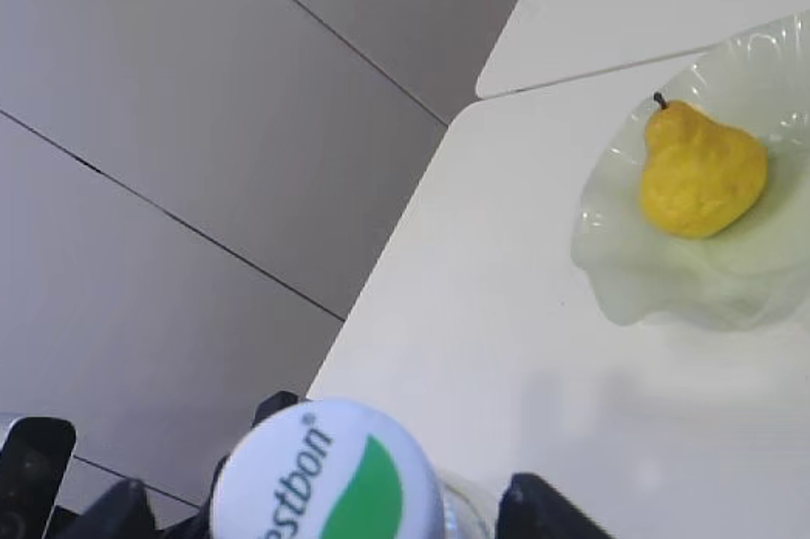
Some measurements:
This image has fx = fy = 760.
[request] A robot reported the pear at pixel (705,172) as the more distant object compared with the cap at pixel (328,501). Was that report accurate?
[reply] yes
[request] Suppose the robot is aiming for the pear at pixel (705,172) but is positioned above the cap at pixel (328,501) by mistake. To fix this, should it move left or right?
[reply] right
[request] Of the two ends of the x-interval covering the pear at pixel (705,172) and the cap at pixel (328,501), which, left or right, is set by the cap at pixel (328,501)?
[reply] left
[request] With equal real widths, which would appear wider in the image: the cap at pixel (328,501) or the pear at pixel (705,172)?
[reply] the cap
[request] To lose sight of the plate at pixel (747,277) as quickly as possible by panning, which way should the camera go, left or right?
[reply] left
